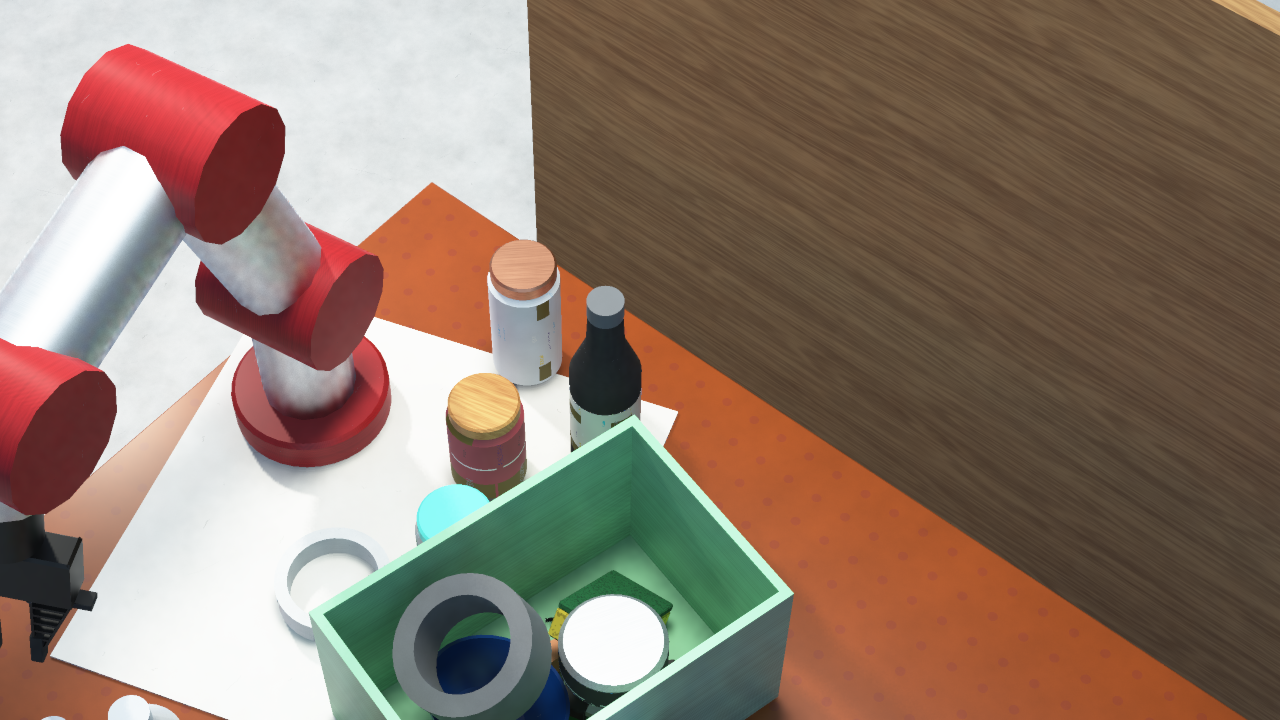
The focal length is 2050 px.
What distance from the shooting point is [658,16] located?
184.8 cm

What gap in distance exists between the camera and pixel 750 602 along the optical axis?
5.225 feet

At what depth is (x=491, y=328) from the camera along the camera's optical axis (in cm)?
180.6

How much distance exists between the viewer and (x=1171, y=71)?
1482 mm

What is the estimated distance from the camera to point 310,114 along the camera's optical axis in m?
3.002

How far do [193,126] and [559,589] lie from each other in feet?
1.774

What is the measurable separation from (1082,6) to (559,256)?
87.5 centimetres

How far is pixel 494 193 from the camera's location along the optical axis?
2.919m

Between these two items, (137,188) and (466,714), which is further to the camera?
(466,714)

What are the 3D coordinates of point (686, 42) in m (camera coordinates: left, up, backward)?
(-0.042, 0.286, -1.845)

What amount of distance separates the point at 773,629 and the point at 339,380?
452mm

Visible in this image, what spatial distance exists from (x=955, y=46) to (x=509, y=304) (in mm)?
431

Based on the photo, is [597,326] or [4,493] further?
[597,326]

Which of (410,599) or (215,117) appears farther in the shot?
(410,599)

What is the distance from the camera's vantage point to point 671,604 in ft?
5.517

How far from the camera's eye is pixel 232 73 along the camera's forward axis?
3.048 metres

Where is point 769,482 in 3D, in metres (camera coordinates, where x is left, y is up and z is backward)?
(-0.113, -0.107, -1.792)
